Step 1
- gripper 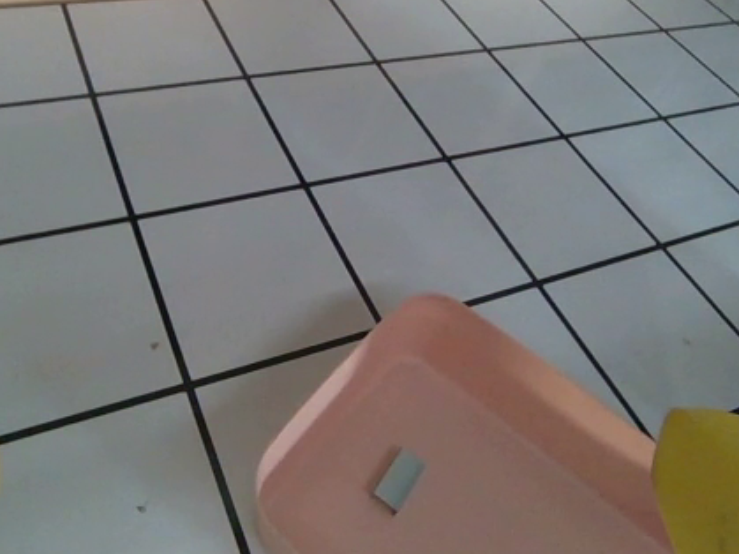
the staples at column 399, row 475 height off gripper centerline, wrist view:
Down by 16.7 centimetres.
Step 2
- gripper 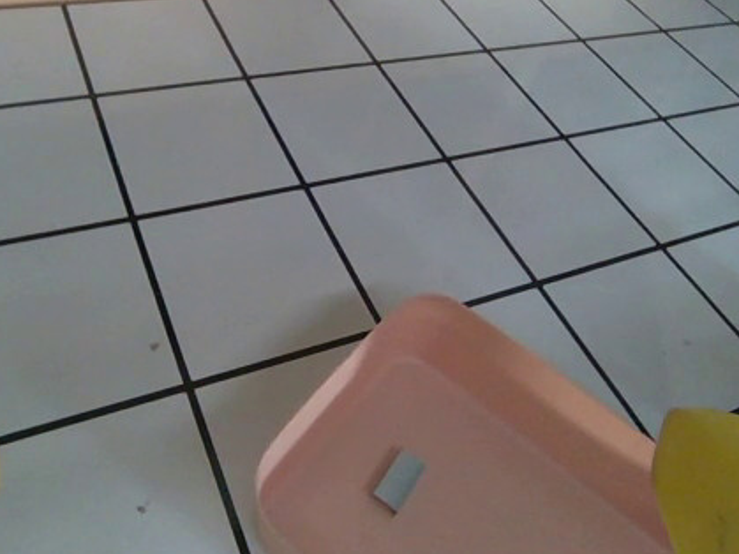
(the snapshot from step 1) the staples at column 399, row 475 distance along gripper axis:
14.0 centimetres.
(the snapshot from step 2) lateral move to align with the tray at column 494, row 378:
Right by 7.9 centimetres.
